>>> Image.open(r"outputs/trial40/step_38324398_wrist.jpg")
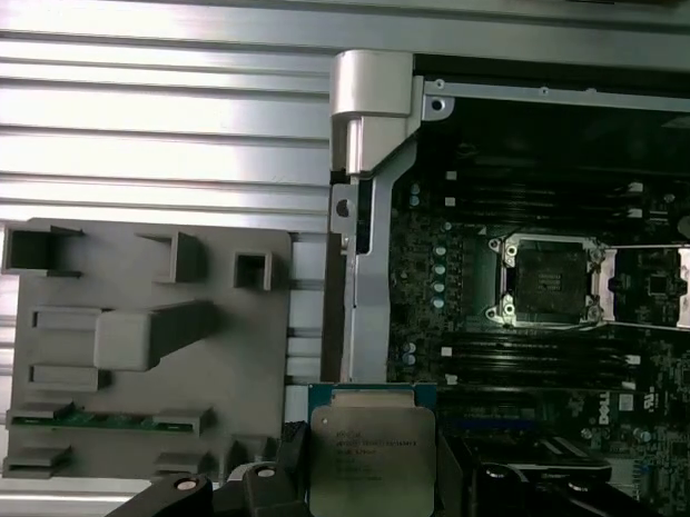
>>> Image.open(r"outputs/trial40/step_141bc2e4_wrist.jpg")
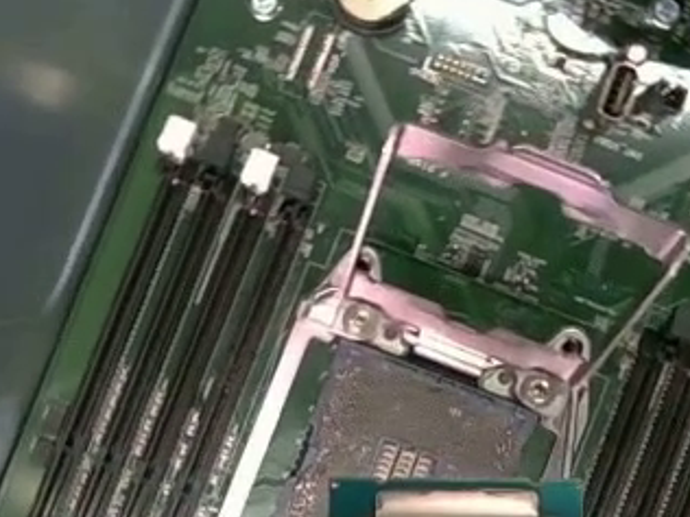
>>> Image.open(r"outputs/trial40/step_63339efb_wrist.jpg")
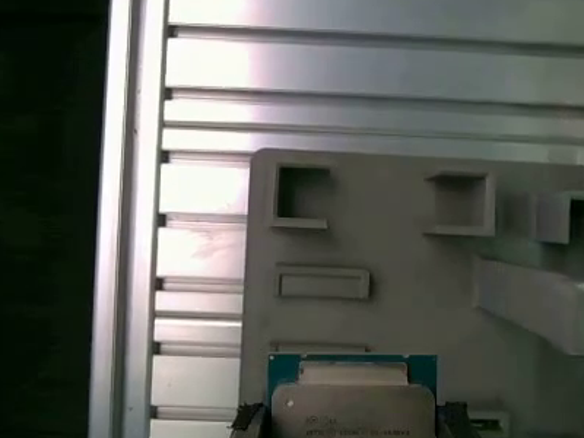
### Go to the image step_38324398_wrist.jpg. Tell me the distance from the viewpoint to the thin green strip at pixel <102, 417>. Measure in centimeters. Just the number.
34

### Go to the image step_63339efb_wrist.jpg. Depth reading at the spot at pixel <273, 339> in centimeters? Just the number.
36

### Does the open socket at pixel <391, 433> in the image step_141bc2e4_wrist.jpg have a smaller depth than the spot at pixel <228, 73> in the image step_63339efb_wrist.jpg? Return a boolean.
True

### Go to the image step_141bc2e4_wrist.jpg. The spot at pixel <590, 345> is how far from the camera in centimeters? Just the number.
21

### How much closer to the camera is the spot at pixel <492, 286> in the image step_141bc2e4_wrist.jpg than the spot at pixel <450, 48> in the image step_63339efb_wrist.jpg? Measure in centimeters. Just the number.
15

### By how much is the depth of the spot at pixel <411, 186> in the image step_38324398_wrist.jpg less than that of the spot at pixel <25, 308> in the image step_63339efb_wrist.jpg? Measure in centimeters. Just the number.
86

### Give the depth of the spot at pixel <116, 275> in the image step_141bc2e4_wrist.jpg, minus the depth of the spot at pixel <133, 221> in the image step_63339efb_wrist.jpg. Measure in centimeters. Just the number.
-15

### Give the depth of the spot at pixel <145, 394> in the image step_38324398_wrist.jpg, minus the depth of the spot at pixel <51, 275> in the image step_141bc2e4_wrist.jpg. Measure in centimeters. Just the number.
15

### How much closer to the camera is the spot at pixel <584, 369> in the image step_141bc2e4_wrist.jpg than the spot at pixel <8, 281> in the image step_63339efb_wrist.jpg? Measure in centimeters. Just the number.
102

